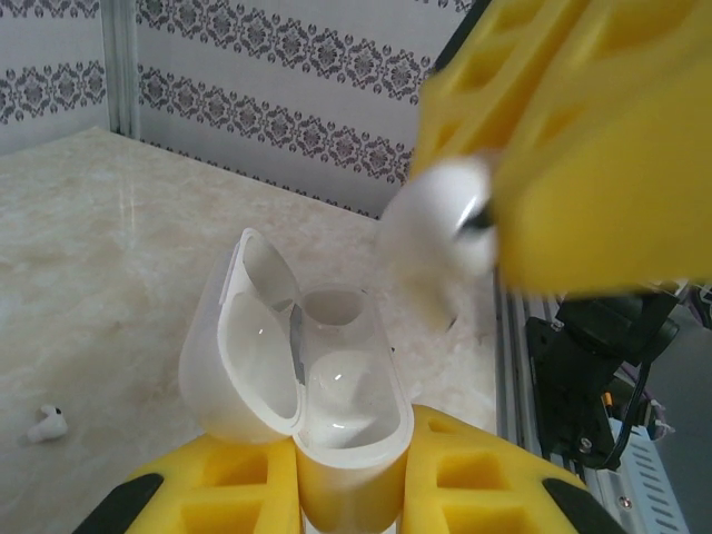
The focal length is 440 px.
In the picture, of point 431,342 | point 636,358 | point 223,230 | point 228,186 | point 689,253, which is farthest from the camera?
point 228,186

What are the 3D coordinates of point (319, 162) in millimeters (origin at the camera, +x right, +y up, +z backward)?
(-50, 186, -759)

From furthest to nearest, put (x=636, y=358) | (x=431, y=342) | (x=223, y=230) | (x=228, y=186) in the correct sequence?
1. (x=228, y=186)
2. (x=223, y=230)
3. (x=431, y=342)
4. (x=636, y=358)

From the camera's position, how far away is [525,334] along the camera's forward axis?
0.535 meters

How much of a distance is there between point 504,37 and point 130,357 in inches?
15.23

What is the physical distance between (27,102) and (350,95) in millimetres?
476

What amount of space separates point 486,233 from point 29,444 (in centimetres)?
36.0

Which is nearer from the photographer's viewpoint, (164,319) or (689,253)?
(689,253)

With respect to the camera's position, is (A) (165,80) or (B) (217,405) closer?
(B) (217,405)

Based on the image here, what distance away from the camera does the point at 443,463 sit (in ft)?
0.227

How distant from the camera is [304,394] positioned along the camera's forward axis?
0.078 meters

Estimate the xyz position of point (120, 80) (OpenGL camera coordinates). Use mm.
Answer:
(-399, 333, -759)

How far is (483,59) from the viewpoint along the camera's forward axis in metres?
0.075

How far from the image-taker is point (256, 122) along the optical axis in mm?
756

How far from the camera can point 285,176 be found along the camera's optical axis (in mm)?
789

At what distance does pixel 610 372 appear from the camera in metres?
0.427

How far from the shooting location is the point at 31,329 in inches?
14.73

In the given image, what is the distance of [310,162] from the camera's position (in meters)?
0.763

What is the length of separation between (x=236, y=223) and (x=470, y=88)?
0.554 m

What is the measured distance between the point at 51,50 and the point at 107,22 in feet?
0.377

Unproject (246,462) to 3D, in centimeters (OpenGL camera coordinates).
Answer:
(-1.6, -3.0, -6.8)

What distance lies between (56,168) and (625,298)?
0.711 metres

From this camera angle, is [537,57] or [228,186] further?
[228,186]
